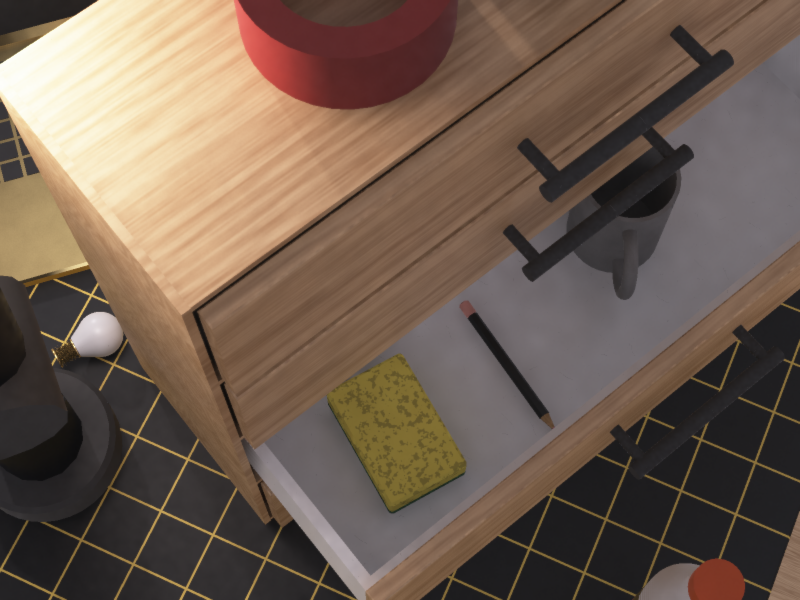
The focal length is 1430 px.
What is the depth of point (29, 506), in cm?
104.5
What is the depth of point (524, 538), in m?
1.072
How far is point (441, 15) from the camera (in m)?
0.663
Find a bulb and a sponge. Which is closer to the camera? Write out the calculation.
Bulb: at (92, 338), depth ≈ 109.4 cm
Sponge: at (396, 433), depth ≈ 95.3 cm
Depths: 95.3 < 109.4
Answer: sponge
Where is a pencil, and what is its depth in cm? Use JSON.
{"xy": [506, 363], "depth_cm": 98.9}
